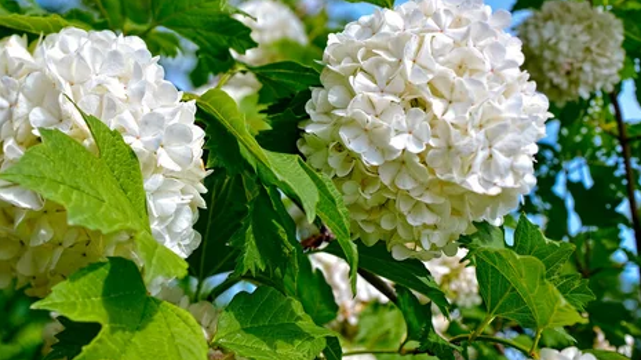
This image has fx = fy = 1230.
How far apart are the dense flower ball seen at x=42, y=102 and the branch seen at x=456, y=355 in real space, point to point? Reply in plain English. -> I'd say 14.5 cm.
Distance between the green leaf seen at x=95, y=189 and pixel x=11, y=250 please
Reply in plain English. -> Somewhere around 6.3 cm.
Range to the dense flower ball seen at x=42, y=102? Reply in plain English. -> I'd estimate 35.5 cm.
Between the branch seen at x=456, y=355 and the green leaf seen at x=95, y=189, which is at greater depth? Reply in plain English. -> The branch is the more distant one.
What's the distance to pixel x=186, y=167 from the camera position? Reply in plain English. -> 34.8 cm.
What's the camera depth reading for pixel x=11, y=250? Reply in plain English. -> Looks like 37.0 cm.
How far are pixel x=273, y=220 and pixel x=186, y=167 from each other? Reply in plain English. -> Estimated: 2.9 cm.
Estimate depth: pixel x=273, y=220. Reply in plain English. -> Close to 35.2 cm.
